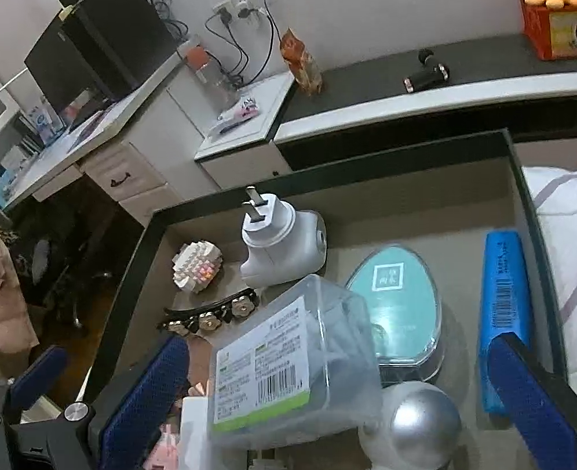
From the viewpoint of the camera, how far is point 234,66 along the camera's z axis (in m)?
1.244

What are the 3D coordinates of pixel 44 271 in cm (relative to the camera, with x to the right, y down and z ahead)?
(-126.4, 18.0, 151.7)

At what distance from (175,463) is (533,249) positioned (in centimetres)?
22.3

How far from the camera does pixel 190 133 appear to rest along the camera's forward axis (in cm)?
115.8

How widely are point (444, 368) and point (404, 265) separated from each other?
0.059 m

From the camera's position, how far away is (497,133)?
0.169 meters

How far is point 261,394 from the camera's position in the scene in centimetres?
14.0

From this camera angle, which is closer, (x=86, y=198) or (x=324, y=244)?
(x=324, y=244)

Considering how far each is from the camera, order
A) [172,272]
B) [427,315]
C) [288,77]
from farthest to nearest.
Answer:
[288,77]
[172,272]
[427,315]

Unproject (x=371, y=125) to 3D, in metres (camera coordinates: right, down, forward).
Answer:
(0.212, -0.288, 0.886)

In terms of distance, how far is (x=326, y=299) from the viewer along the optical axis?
14.5 cm

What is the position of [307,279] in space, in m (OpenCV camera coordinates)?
(0.008, 0.019, 0.152)

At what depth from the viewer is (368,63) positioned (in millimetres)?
1071

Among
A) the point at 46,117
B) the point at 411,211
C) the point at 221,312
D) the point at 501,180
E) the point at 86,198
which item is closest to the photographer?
the point at 501,180

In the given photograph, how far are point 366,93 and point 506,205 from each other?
864 millimetres

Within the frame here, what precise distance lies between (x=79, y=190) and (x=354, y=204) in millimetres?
2322

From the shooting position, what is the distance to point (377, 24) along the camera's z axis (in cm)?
98.1

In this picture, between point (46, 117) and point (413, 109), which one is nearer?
point (413, 109)

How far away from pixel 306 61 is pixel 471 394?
106.1 cm

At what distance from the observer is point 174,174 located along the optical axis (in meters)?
1.092

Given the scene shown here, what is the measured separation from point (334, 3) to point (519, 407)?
1.189 metres

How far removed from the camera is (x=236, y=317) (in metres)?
0.254

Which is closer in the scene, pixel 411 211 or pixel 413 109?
pixel 411 211
